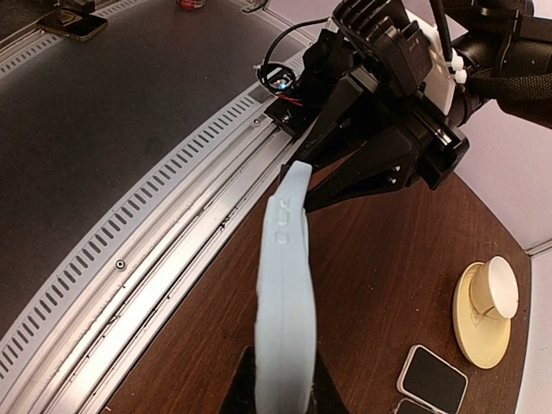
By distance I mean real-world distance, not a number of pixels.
Input: Could you work out the distance between the spot at (52, 269) and the spot at (353, 71)?
Output: 13.3 inches.
Input: Could you work out the distance between the spot at (102, 74) and the spot at (474, 388)?
Output: 32.1 inches.
Input: Could you work out the distance between the spot at (375, 375) and the spot at (486, 43)?
Output: 15.0 inches.
Input: Check: the spot at (52, 269) nearer than 14 inches to camera? Yes or no?
Output: Yes.
Input: How far into the scene is the spot at (474, 388), counting from the camera?
Output: 14.5 inches.
Input: I want to know how far the spot at (102, 74) is from the camera.
Output: 14.3 inches.
Input: distance camera the spot at (353, 71)
Output: 6.8 inches.
Input: hey which is further back, the spot at (486, 43) or the spot at (172, 386)
Output: The spot at (172, 386).
